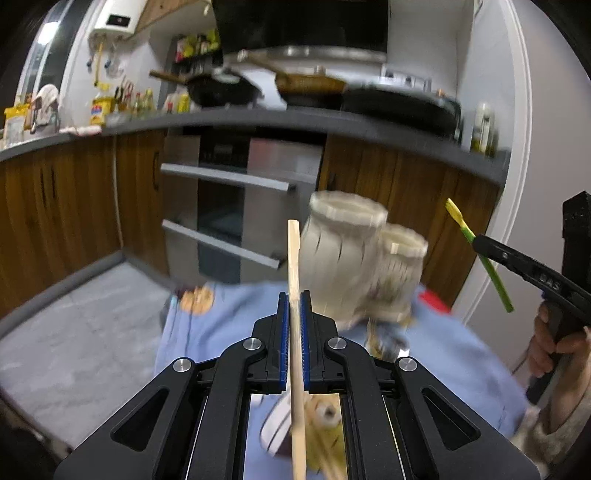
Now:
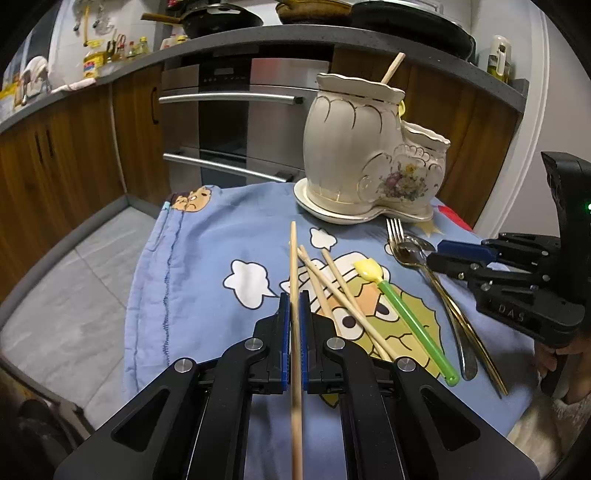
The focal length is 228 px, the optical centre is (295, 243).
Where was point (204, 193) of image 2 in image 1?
[208, 294]
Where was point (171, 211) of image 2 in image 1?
[179, 310]
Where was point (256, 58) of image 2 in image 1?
[253, 139]
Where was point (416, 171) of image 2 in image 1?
[393, 284]
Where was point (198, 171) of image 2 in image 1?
[195, 245]
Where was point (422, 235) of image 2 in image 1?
[399, 330]
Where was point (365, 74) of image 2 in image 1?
[355, 162]
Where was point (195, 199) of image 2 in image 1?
[200, 300]
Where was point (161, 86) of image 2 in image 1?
[163, 151]
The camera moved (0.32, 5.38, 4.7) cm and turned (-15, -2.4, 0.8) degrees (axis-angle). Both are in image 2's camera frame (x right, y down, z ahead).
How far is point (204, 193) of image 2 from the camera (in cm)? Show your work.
Same point in image 1: (208, 294)
Lens distortion: too large to triangulate
Depth: about 25.2 cm
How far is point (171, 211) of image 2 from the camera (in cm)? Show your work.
Same point in image 1: (179, 310)
Lens distortion: too large to triangulate
Depth: about 22.5 cm
